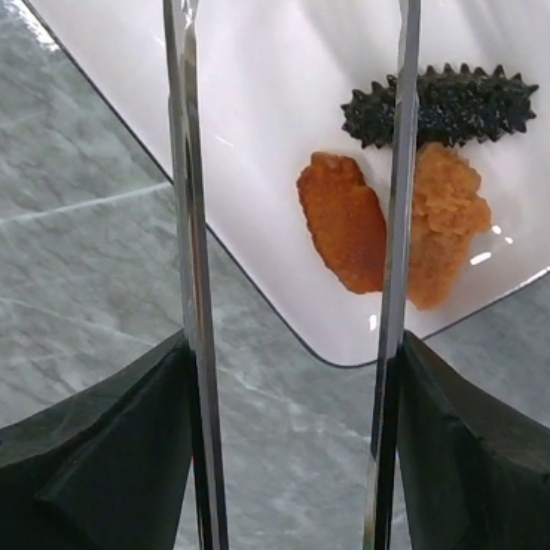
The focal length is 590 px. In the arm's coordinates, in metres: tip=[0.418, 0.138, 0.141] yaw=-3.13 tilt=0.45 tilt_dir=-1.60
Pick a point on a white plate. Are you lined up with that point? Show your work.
White plate: at (299, 18)
Spot straight below the gripper: (301, 204)
Offset right in the picture ≈ 0.000 m
Offset up in the picture ≈ 0.073 m
Picture right, in the arm's axes = (cos(yaw), sin(yaw)) = (cos(-3.13), sin(-3.13)) = (-1.000, -0.012)
Picture up, in the arm's axes = (-sin(yaw), cos(yaw)) = (0.012, -1.000)
Move = offset right * picture right + offset up * picture up = 0.000 * (-1.000, -0.012) + 0.073 * (0.012, -1.000) = (0.001, -0.073) m
Goal = tip + move = (0.418, 0.138) + (0.001, -0.073) = (0.419, 0.065) m
Length of the move = sqrt(0.001^2 + (-0.073)^2) = 0.073 m
Lined up (within 0.02 m)? 0.073 >= 0.02, so no
